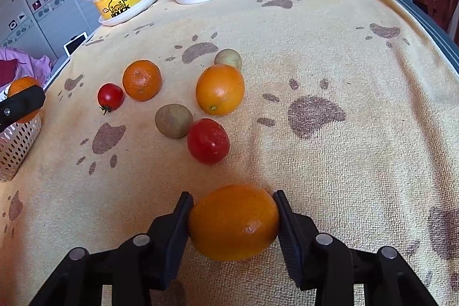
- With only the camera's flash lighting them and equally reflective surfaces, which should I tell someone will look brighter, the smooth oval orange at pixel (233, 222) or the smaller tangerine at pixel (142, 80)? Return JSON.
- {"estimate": "the smooth oval orange"}
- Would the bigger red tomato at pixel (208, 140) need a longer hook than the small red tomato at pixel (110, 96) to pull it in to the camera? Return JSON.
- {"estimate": "no"}
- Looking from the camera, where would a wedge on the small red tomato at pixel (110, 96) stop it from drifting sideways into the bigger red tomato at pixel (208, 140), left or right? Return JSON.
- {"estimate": "right"}
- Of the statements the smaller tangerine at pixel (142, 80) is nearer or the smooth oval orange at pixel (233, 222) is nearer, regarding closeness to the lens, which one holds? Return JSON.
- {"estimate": "the smooth oval orange is nearer"}
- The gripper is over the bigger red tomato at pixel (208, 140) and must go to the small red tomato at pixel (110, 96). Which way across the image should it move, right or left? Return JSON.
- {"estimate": "left"}
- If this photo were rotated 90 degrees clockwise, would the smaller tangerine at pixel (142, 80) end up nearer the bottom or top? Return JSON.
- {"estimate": "top"}
